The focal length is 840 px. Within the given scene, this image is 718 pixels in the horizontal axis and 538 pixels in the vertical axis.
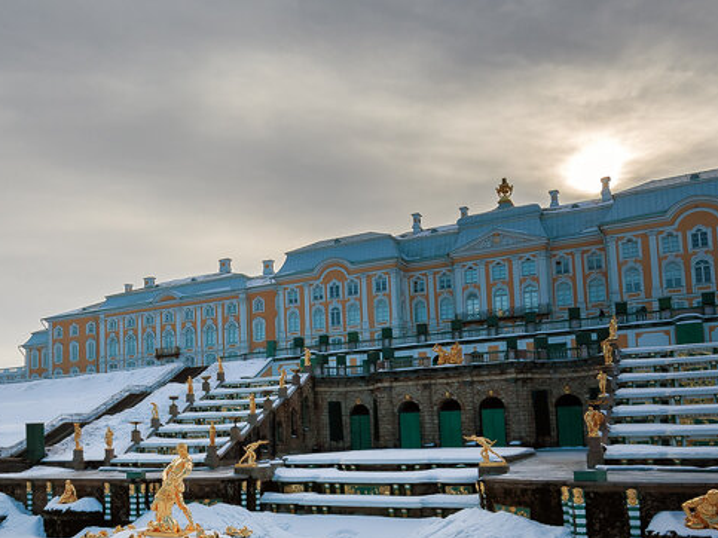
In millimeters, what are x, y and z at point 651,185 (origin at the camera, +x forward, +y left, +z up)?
(58151, -17361, 5036)

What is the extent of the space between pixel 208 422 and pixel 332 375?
24.1 ft

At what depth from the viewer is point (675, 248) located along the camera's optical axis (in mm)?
53366

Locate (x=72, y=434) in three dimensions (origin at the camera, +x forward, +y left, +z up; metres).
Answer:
(32.71, 11.76, -6.85)

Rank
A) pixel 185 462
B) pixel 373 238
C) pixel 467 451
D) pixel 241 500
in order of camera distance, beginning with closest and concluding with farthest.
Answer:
pixel 185 462 < pixel 241 500 < pixel 467 451 < pixel 373 238

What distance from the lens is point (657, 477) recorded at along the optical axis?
1908 centimetres

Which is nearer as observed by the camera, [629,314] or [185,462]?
[185,462]

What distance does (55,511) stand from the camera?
793 inches

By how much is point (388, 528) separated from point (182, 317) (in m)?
49.5

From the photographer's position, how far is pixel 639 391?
28.4 meters

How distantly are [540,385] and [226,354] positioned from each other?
3235 centimetres

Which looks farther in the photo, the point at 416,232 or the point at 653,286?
the point at 416,232

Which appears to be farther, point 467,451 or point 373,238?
point 373,238

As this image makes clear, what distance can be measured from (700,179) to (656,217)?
14.9ft

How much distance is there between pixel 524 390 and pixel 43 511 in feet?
66.4

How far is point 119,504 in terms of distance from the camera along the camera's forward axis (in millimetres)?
20968

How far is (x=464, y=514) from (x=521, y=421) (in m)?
17.3

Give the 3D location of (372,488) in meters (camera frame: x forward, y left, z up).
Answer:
(20.55, -0.25, -5.30)

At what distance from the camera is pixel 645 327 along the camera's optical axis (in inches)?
1614

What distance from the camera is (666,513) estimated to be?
15916 mm

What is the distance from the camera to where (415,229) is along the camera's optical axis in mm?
64028

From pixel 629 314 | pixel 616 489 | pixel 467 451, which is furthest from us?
pixel 629 314

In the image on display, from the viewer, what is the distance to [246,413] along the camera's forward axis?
103 ft
